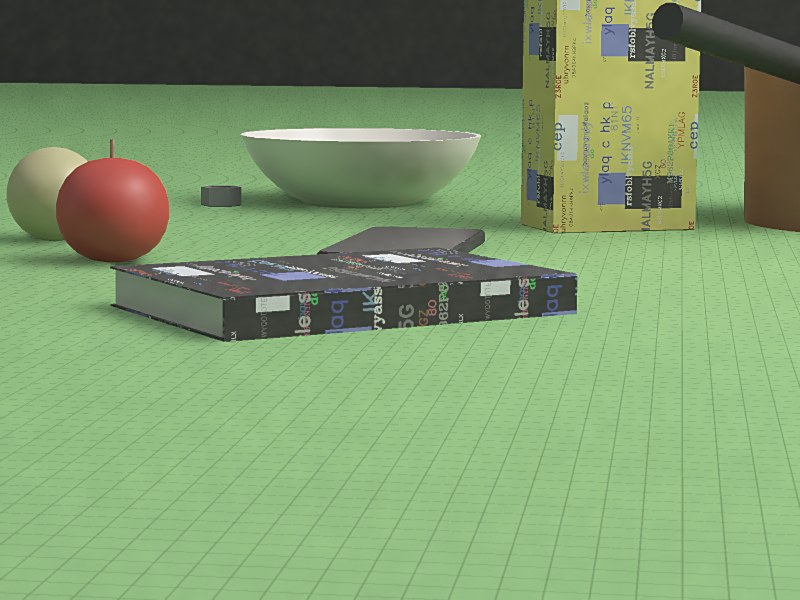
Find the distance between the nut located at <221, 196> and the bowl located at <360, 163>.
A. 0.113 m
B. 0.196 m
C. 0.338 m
A. 0.113 m
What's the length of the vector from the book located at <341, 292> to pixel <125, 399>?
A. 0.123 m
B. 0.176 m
B. 0.176 m
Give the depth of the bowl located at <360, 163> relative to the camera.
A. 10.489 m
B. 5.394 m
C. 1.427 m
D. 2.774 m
C. 1.427 m
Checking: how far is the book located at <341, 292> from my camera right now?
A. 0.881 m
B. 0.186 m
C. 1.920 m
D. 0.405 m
A. 0.881 m
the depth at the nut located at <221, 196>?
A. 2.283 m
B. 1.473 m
B. 1.473 m
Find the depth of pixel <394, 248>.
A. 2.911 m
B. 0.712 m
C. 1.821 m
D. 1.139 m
D. 1.139 m
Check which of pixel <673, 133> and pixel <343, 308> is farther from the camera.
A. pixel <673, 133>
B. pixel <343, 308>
A. pixel <673, 133>
